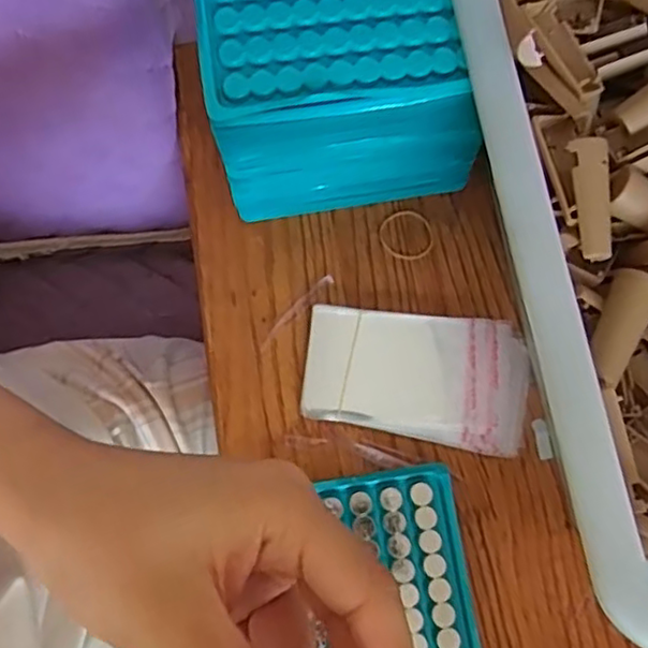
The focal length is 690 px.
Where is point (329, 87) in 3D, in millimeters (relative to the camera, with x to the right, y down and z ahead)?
(3, -102, 300)

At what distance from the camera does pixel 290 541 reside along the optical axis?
17.5 cm

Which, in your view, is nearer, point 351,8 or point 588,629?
point 351,8

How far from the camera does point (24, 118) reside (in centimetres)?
37.8

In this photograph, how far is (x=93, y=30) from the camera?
0.34 m

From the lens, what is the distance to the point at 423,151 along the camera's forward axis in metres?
0.35

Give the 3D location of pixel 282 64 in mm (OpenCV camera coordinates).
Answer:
(-18, -112, 300)

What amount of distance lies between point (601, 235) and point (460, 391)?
120 mm

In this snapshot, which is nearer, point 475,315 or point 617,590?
point 617,590

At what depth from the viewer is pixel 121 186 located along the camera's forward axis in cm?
44.3

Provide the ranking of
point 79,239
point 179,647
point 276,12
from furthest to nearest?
point 79,239
point 276,12
point 179,647

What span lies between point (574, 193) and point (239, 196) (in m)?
0.17

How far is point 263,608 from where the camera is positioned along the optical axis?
199 millimetres

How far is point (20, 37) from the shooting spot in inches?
13.14

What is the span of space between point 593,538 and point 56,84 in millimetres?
331

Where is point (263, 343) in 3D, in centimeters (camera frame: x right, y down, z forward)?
(-3.4, 1.1, 38.8)

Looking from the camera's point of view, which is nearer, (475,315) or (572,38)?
(572,38)

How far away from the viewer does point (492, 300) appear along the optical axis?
38.6 centimetres

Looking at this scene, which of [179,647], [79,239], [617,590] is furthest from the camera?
[79,239]

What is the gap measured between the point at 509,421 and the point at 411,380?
56 mm

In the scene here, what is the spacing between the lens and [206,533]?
17.6 centimetres

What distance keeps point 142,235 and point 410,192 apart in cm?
21.8

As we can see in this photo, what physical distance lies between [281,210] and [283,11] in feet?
0.38
